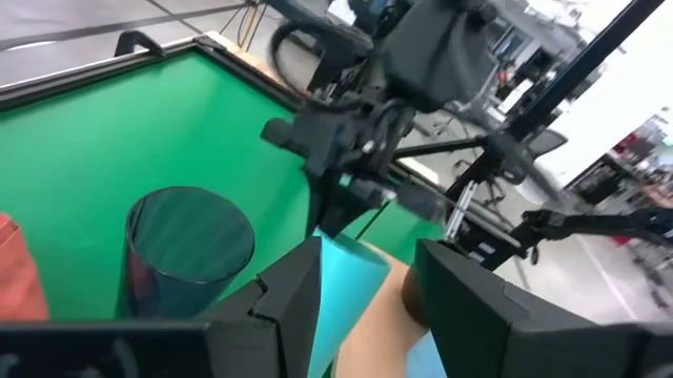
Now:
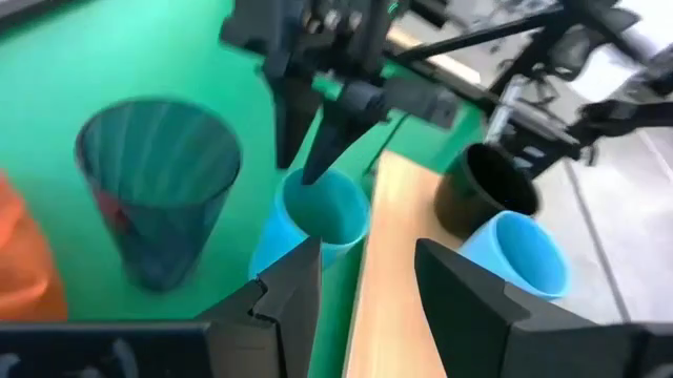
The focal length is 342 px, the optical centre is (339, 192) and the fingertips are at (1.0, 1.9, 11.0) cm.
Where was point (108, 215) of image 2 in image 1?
[136, 283]
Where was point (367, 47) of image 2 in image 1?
[381, 161]
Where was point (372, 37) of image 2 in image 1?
[385, 155]
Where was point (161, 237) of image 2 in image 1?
[176, 306]
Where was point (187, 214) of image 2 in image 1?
[204, 289]
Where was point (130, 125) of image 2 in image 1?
[165, 206]
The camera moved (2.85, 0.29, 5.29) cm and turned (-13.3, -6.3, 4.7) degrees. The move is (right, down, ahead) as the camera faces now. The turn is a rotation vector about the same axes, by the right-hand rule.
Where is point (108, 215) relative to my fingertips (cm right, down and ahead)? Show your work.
In image 1: (136, 283)
Lens distortion: small
Corrected for the turn = (136, 283) rotated by (13.3, 6.3, -4.7) degrees = (194, 212)
Parallax in x = 194 − 108 = 86 px
Pixels from centre = 194 − 339 = -145 px
Depth = (focal length × move right − pixels from centre × move ahead) ÷ parallax = (342 × 2.85 − (-145) × 5.29) ÷ 86 = (974.7 − (-767.05)) ÷ 86 = 1741.75 ÷ 86 = 20.3 cm
Right of the camera ≈ -13.9 cm
Down from the camera ≈ 1.4 cm
Offset = (right, down, depth) − fingertips = (-13.9, 1.4, 20.3) − (1.0, 1.9, 11.0) = (-14.9, -0.5, 9.3) cm
Between the fingers? no
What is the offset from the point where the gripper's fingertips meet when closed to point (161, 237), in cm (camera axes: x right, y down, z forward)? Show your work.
In image 1: (176, 306)
Lens distortion: small
Corrected for the turn = (176, 306) rotated by (13.3, 6.3, -4.7) degrees = (233, 230)
Parallax in x = 233 − 161 = 72 px
Pixels from centre = 233 − 339 = -106 px
Depth = (focal length × move right − pixels from centre × move ahead) ÷ parallax = (342 × 2.85 − (-106) × 5.29) ÷ 72 = (974.7 − (-560.74)) ÷ 72 = 1535.44 ÷ 72 = 21.3 cm
Right of the camera ≈ -11.2 cm
Down from the camera ≈ 2.9 cm
Offset = (right, down, depth) − fingertips = (-11.2, 2.9, 21.3) − (1.0, 1.9, 11.0) = (-12.2, 1.0, 10.3) cm
Between the fingers? no
